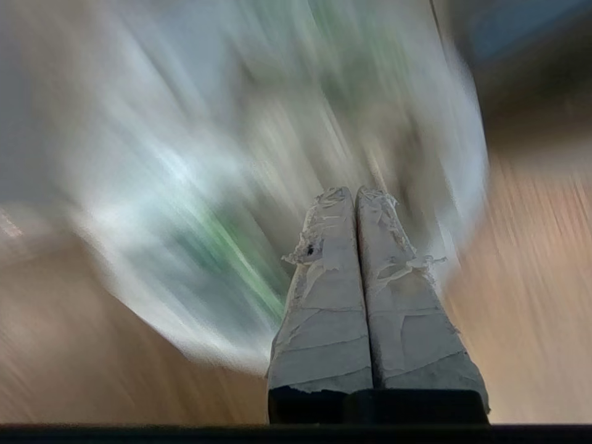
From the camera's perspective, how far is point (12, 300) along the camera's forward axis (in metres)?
0.57

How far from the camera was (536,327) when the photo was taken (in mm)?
531

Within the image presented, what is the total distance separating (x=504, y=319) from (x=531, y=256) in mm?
96

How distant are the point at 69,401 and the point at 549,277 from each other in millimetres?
689

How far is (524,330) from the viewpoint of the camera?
0.53 metres

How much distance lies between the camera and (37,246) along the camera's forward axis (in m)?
0.56

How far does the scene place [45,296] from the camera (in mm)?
564

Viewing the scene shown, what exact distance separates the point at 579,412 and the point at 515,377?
0.11 m

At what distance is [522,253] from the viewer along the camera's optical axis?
20.86 inches

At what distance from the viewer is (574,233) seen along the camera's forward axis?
526 millimetres

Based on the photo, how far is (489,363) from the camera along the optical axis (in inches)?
20.96

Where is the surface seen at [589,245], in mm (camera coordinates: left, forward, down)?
(-410, 525, 32)

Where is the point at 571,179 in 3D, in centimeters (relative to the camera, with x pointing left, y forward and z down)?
(-38.3, 52.5, -5.9)

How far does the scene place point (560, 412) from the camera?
531 mm

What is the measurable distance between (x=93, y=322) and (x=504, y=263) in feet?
1.88

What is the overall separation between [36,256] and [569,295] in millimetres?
742

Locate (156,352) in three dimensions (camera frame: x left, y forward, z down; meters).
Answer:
(0.190, 0.555, 0.180)

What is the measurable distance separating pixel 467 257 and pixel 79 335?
0.55 m
